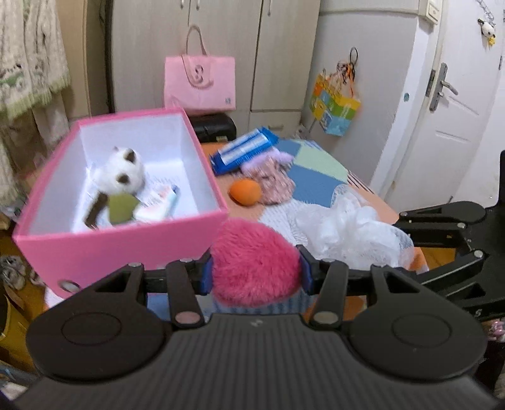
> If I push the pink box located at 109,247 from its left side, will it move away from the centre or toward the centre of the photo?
toward the centre
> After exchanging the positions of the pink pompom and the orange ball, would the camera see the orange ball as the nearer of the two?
yes
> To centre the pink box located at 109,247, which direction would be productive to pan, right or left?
left
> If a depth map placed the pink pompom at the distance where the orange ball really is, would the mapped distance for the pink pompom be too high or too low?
too high
